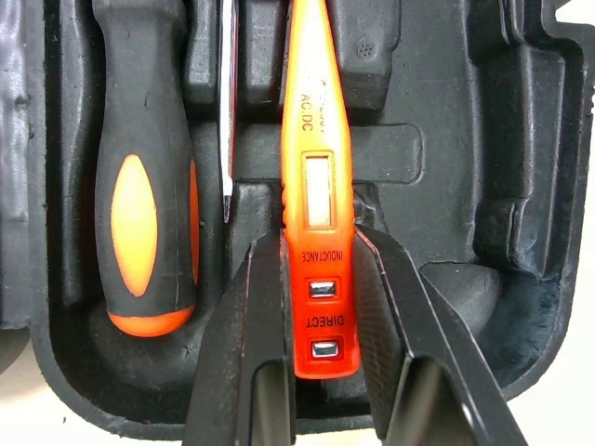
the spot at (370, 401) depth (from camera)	73 millimeters
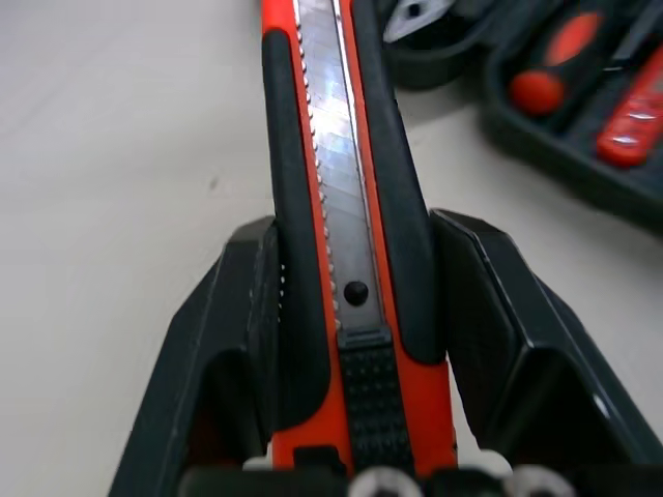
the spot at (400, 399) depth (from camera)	77 millimeters
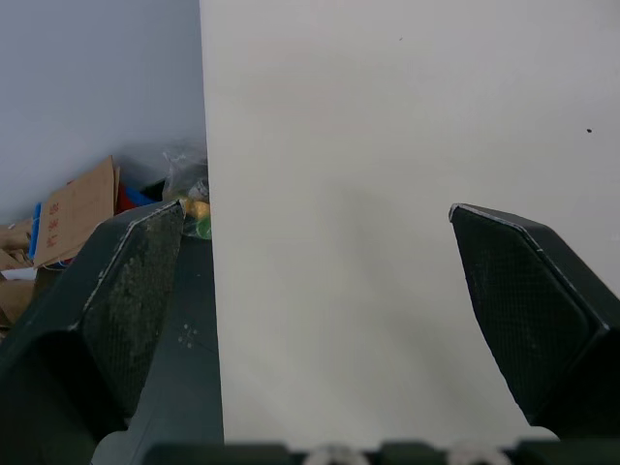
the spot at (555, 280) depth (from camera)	63 millimeters
